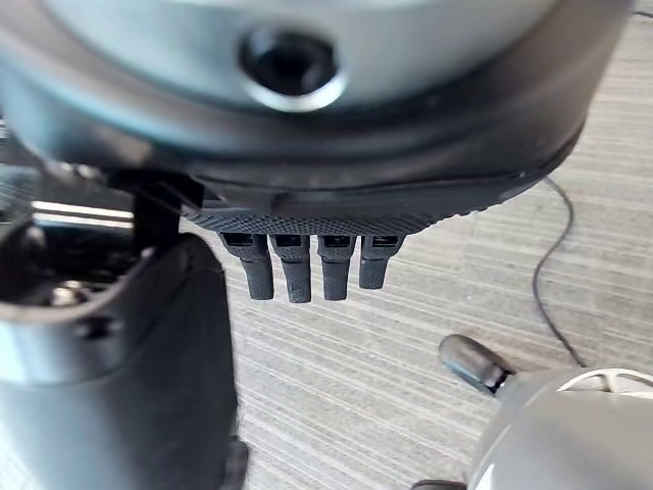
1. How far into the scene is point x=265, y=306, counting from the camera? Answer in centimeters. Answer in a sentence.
In this image, the depth of point x=265, y=306 is roughly 83.2 cm.
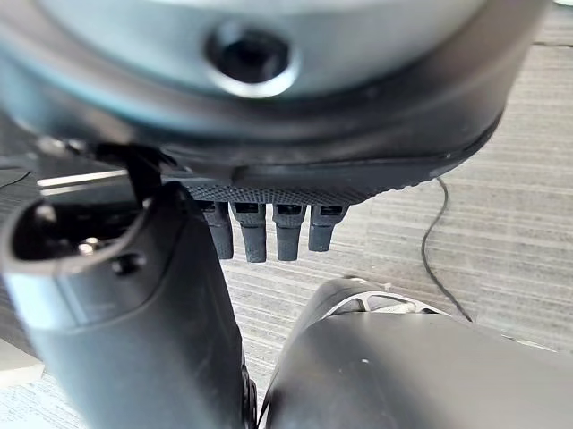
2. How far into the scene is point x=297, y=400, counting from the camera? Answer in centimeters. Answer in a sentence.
In this image, the depth of point x=297, y=400 is roughly 9.8 cm.
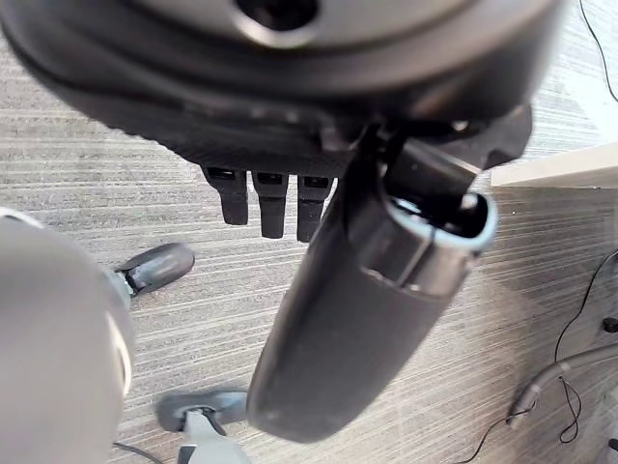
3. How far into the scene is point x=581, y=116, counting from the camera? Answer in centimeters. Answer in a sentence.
In this image, the depth of point x=581, y=116 is roughly 104.8 cm.
